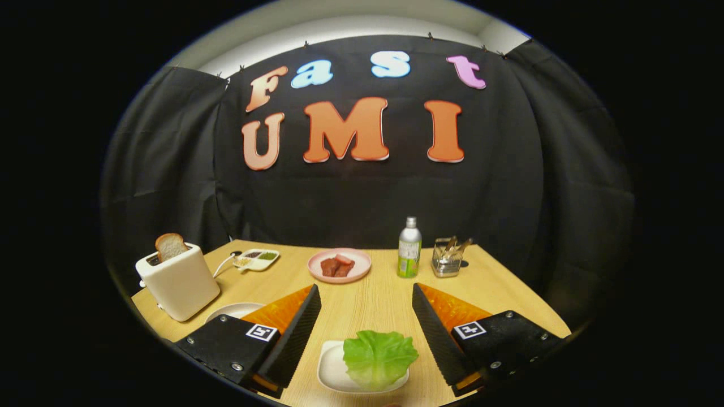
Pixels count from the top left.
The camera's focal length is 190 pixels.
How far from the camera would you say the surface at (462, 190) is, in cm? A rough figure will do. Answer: 69
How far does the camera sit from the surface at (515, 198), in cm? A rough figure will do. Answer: 63
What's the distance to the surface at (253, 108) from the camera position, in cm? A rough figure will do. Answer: 76
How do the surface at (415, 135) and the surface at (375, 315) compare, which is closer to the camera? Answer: surface at (375, 315)
